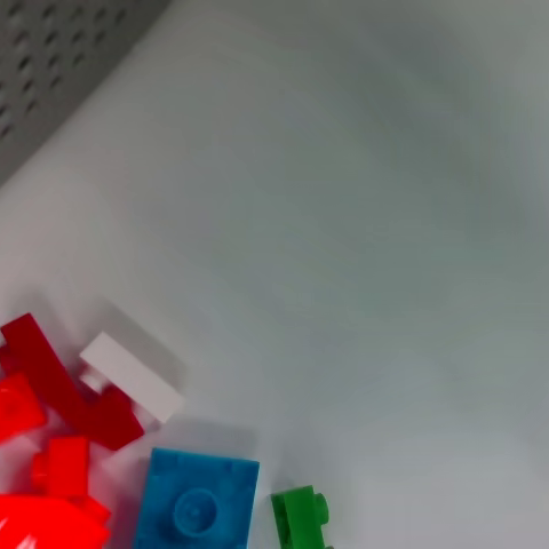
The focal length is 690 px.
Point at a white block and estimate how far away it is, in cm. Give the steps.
Pixel: (133, 379)
Edges: (90, 344), (174, 412)
Span in pixels = sqrt((174 - 90)^2 + (412 - 344)^2) = 108 px
True span: about 3.1 cm
Depth = focal length * true span / span in pixels = 690 * 3.1 / 108 = 19.8 cm
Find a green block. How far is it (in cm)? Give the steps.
Pixel: (295, 518)
Edges: (275, 517), (328, 517)
Span in pixels = 328 - 275 = 53 px
True span: about 1.7 cm
Depth = focal length * true span / span in pixels = 690 * 1.7 / 53 = 22.1 cm
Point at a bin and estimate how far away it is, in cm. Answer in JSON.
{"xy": [49, 69], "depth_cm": 18.8}
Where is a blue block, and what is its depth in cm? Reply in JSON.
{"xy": [199, 508], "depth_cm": 20.3}
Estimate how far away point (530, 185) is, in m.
0.29
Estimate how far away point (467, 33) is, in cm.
30.5
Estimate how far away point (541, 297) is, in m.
0.27
